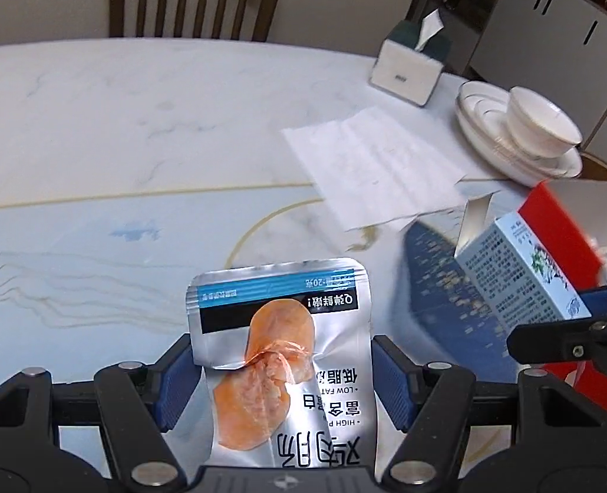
(1) What's the camera's distance to the marble-pattern table near (54, 152)? Measure in centimeters.
Solution: Approximately 32.4 cm.
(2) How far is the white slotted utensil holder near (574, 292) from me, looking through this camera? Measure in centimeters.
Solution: I'd need a view that shows the white slotted utensil holder, and this one doesn't.
